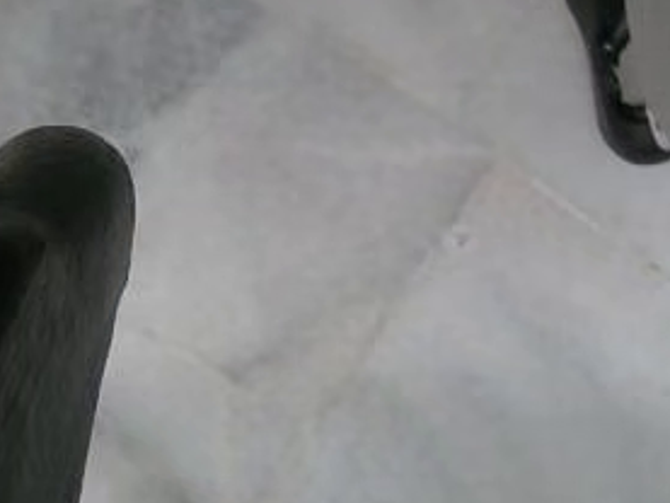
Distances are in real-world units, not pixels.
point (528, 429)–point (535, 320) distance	76 mm
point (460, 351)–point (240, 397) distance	153 mm
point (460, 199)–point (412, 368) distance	120 mm
